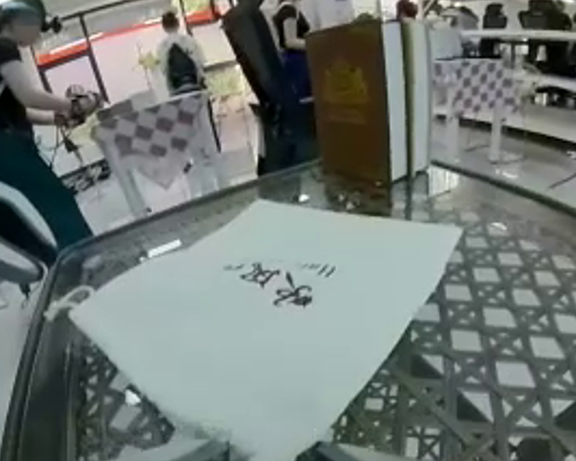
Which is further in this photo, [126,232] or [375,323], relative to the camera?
[126,232]

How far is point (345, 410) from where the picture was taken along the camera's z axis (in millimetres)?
189

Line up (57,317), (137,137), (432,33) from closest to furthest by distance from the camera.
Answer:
(57,317) < (137,137) < (432,33)

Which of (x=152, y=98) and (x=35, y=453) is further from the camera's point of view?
(x=152, y=98)

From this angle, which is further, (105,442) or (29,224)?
(29,224)

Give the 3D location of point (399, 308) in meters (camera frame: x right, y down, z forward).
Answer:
(0.093, 0.063, 0.257)

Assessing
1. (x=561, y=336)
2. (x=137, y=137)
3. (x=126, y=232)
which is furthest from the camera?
(x=137, y=137)

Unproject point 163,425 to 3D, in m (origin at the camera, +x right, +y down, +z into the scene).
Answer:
(-0.088, 0.135, 0.194)

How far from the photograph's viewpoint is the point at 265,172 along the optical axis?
51.52 inches

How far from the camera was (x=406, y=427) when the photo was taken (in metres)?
0.171

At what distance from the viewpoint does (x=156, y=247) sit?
42.4cm

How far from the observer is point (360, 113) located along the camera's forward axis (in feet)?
1.496

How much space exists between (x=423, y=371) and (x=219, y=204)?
39.3 cm

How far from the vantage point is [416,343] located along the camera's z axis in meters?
0.228

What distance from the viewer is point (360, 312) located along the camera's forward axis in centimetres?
26.0

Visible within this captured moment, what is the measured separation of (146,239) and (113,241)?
6.1 cm

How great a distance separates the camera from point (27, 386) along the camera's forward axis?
8.64 inches

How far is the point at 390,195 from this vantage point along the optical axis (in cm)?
46.2

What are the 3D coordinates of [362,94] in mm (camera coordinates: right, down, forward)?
(102, -189, 438)

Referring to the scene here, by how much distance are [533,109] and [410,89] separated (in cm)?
376.5

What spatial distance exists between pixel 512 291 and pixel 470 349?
0.283ft

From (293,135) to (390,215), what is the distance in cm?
79.3

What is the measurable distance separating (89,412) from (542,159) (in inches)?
129.75
